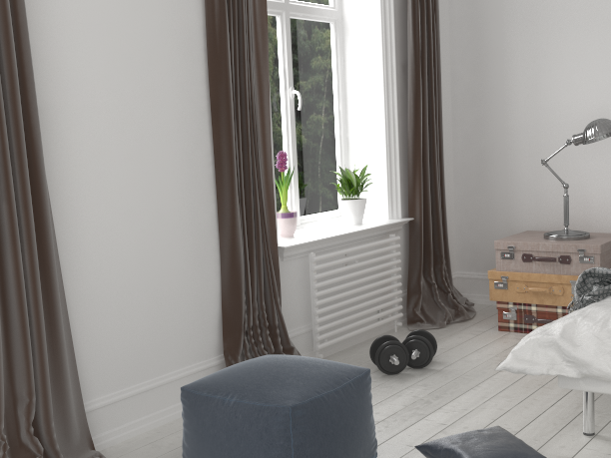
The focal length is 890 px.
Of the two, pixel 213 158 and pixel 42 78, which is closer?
pixel 42 78

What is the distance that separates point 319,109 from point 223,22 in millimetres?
1455

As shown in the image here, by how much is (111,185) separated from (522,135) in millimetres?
3099

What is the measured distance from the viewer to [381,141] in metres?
5.48

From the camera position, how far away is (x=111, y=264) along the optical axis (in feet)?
12.1

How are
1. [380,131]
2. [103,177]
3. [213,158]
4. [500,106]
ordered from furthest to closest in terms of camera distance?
[500,106] > [380,131] > [213,158] > [103,177]

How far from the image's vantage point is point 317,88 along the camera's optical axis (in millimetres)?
5428

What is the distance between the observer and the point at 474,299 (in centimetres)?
613

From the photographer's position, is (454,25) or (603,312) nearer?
(603,312)

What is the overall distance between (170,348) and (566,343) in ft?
5.68

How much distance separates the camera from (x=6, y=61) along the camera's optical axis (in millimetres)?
3114

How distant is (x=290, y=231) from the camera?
4.85 meters

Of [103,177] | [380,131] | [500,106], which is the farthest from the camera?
[500,106]

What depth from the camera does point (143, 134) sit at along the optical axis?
382 cm

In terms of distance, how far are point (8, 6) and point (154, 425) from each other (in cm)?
183

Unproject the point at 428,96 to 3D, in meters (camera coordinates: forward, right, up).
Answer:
(5.61, 0.79, 0.85)

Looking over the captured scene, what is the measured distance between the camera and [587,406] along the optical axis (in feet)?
11.3

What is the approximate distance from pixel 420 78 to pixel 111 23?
2351 mm

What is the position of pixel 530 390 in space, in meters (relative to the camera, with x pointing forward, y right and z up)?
(4.10, 1.06, -0.76)

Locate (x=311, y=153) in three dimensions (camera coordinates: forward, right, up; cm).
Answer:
(540, 4, 46)

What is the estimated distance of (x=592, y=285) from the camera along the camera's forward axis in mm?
3727

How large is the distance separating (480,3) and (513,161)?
3.52 feet
